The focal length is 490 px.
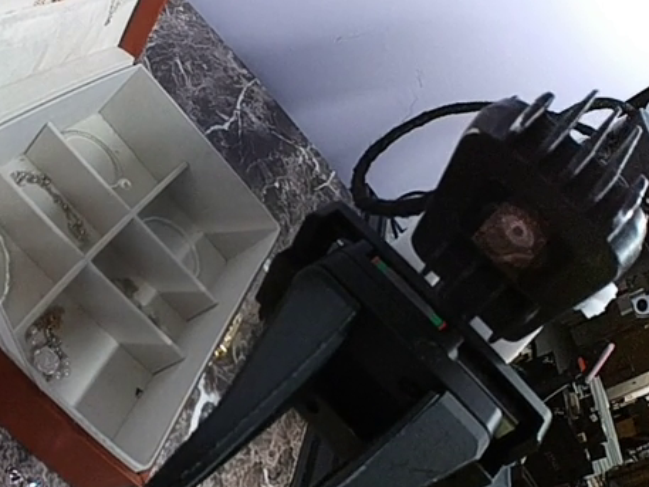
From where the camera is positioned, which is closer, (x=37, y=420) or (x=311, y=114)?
(x=37, y=420)

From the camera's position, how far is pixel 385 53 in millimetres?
656

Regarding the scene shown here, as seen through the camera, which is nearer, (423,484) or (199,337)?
(423,484)

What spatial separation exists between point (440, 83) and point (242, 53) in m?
0.29

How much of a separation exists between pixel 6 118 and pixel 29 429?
0.512 feet

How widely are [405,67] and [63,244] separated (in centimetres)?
55.8

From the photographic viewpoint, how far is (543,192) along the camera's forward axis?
0.07m

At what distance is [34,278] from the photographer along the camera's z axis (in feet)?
0.79

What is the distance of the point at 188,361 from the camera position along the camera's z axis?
10.17 inches

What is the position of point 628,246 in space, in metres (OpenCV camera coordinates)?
(0.049, 0.000, 0.068)

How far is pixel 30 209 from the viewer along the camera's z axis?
0.736 feet

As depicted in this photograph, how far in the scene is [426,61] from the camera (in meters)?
0.65

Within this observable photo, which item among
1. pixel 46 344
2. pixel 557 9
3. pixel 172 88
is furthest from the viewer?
pixel 557 9

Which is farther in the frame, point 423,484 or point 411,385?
point 411,385

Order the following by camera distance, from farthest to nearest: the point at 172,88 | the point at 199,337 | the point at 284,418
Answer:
the point at 172,88, the point at 284,418, the point at 199,337

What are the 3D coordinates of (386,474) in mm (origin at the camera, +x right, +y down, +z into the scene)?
(17, 57, 111)

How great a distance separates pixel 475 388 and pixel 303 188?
468 mm

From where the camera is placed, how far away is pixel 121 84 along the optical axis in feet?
1.07

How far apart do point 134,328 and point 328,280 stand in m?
0.17

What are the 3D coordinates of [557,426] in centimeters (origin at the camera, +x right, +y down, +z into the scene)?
(178.0, 132.1, 320.4)

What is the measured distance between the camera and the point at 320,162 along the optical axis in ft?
2.16

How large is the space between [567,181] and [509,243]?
0.02m

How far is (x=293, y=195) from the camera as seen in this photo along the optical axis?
0.55m
